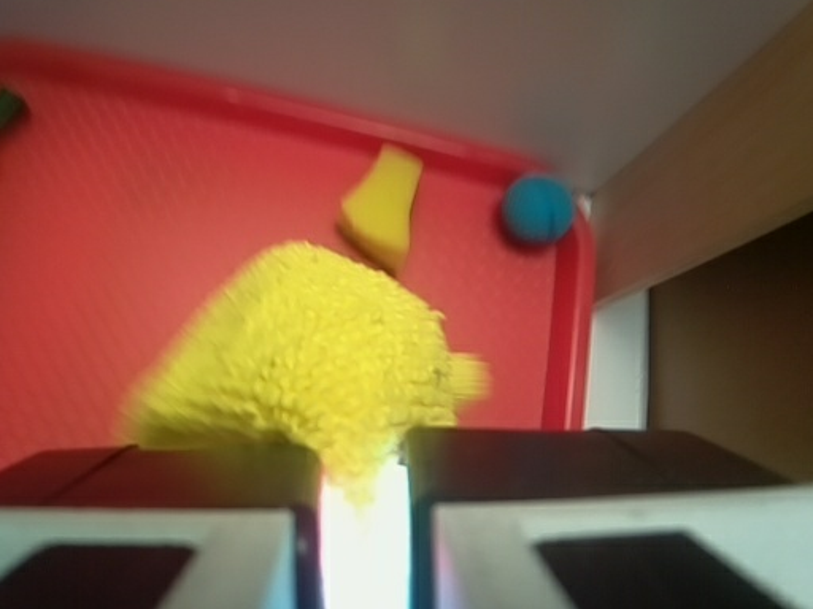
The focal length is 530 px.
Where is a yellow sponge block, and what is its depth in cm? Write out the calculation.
Location: (377, 208)
Endpoints: (370, 258), (388, 144)
Apparent span = √((388 - 370)² + (258 - 144)²) = 115 px
True span ≈ 6.8 cm
Depth = focal length · true span / apparent span = 530 · 6.8 / 115 = 31.3 cm
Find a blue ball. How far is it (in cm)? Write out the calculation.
Location: (535, 202)
Endpoints: (502, 210), (572, 210)
Apparent span = 572 - 502 = 70 px
True span ≈ 3.8 cm
Depth = focal length · true span / apparent span = 530 · 3.8 / 70 = 28.8 cm
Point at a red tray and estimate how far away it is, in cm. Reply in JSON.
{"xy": [143, 178], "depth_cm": 31.2}
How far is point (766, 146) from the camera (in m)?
0.20
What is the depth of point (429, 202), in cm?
32.7
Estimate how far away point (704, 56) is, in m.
0.23
